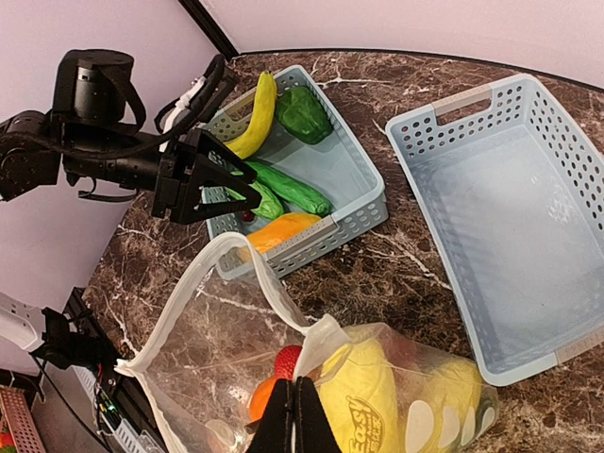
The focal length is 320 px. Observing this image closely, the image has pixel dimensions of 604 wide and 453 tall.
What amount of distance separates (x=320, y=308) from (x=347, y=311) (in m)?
0.034

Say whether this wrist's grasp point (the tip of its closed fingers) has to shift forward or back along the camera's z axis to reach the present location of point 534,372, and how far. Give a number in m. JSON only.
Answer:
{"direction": "forward", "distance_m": 0.092}

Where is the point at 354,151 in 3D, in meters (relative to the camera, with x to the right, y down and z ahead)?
(0.079, -0.097, 0.403)

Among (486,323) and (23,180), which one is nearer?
(23,180)

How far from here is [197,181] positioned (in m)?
0.275

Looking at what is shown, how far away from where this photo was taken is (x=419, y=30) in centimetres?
46.3

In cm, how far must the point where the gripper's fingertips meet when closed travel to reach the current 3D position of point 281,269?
29.8

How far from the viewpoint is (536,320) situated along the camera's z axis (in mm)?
260

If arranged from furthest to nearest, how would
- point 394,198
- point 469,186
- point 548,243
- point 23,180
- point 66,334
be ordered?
point 66,334, point 394,198, point 469,186, point 548,243, point 23,180

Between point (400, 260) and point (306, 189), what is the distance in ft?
0.506

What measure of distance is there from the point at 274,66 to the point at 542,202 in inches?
22.73

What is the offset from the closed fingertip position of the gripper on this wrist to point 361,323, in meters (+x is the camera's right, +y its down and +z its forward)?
(0.078, 0.057, 0.256)

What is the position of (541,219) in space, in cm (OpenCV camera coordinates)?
(28.6, -0.9, 29.7)

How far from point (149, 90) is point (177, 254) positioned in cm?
41.0

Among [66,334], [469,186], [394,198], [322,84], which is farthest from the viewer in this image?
[322,84]

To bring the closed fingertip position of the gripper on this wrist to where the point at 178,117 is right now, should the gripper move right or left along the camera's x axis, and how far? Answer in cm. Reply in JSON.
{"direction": "left", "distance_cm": 10.1}

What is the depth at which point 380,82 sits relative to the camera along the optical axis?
492 mm

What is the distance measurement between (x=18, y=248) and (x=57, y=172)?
0.458 meters

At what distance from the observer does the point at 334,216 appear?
1.068 ft

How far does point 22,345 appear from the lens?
1.165 ft

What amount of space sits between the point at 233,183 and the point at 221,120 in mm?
252

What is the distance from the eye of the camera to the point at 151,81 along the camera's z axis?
2.137 feet

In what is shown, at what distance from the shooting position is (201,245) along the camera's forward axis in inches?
20.00

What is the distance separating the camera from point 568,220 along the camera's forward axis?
0.916 feet

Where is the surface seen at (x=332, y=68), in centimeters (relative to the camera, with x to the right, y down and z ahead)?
(7.5, -30.1, 56.0)

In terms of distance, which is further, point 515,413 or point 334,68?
point 334,68

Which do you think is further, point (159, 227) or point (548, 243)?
point (159, 227)
